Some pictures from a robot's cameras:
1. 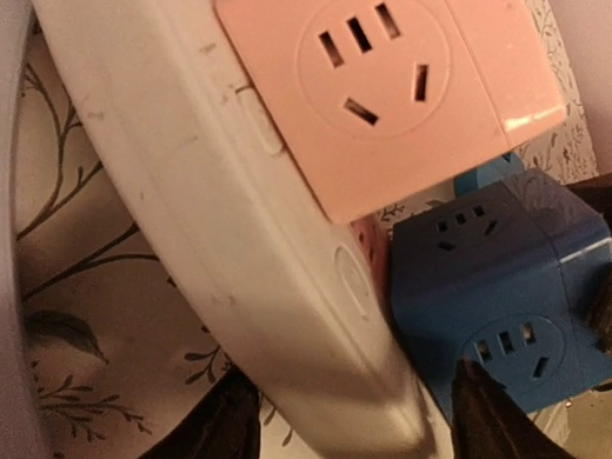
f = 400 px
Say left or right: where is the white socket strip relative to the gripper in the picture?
Left.
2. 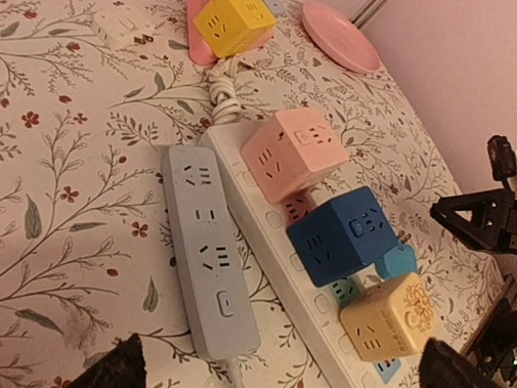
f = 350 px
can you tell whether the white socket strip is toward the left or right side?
Right.
